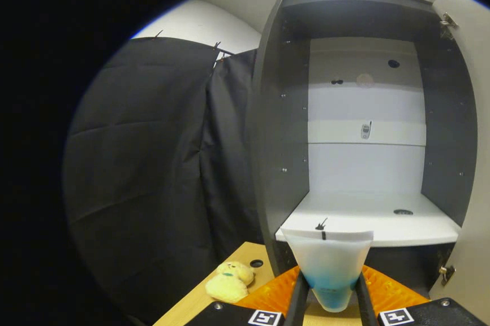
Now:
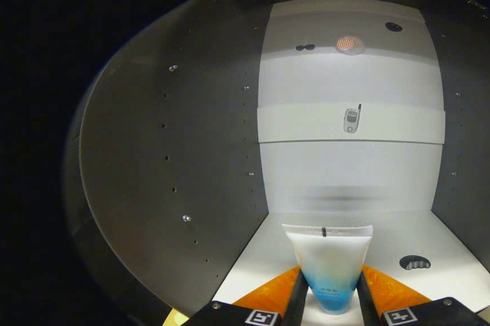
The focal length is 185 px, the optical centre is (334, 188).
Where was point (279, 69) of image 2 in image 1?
[320, 96]
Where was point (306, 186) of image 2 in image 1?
[336, 171]
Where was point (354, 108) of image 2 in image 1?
[367, 124]
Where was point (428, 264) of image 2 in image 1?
[411, 213]
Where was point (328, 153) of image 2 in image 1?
[351, 151]
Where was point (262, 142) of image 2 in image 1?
[310, 143]
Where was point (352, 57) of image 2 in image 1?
[366, 89]
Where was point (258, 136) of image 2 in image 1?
[308, 139]
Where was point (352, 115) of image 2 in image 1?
[366, 128]
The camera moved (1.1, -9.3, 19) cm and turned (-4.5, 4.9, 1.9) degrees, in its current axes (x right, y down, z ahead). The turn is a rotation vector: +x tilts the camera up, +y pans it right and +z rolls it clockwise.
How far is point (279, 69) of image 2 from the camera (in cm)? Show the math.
Same point in image 1: (320, 96)
Lens distortion: too large to triangulate
Depth by eye ~ 26.2 cm
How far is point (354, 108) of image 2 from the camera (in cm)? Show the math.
Same point in image 1: (367, 124)
Lens distortion: too large to triangulate
Depth by eye ~ 29.2 cm
